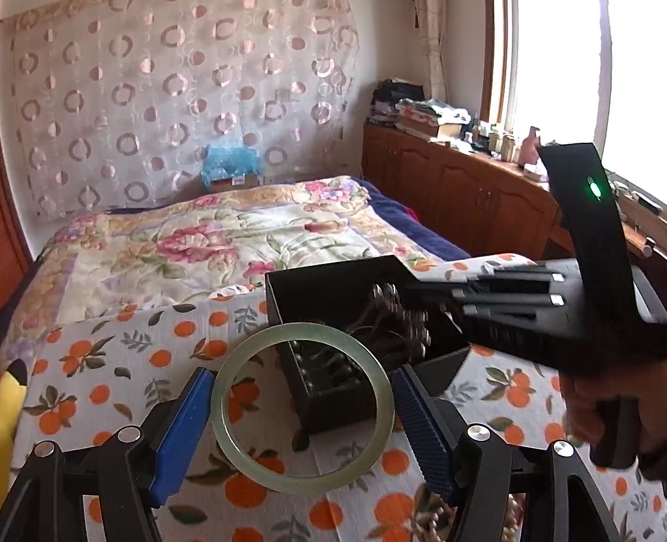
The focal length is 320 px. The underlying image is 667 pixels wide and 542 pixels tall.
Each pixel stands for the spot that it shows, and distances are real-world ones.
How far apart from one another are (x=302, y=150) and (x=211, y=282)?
148.6 centimetres

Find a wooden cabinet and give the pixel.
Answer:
[459, 187]

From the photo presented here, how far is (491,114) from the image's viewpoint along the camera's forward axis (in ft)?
5.330

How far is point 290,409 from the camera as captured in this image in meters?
0.220

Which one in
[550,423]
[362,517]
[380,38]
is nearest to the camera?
[362,517]

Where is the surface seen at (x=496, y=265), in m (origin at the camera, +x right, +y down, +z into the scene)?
(0.238, -0.011, 0.419)

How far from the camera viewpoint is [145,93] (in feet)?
4.531

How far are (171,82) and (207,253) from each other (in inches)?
50.69

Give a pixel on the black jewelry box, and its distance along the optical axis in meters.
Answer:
(331,280), 0.286 meters

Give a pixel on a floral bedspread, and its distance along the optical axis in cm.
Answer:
(228,234), 104.5 cm

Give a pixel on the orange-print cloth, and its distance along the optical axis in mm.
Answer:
[125,352], 241 mm

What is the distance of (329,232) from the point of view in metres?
1.084

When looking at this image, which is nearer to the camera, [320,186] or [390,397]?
[390,397]

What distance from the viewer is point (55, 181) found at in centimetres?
131.7

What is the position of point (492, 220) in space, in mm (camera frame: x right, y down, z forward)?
(778, -252, 1395)

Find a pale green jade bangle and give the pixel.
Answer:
(233, 447)

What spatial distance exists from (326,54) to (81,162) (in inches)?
66.15

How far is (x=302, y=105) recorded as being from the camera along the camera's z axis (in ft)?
6.103

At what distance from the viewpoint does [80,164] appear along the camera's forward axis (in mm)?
1370

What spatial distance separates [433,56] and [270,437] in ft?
7.410

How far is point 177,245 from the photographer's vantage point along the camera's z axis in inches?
37.90

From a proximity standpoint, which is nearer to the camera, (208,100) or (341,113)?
(208,100)
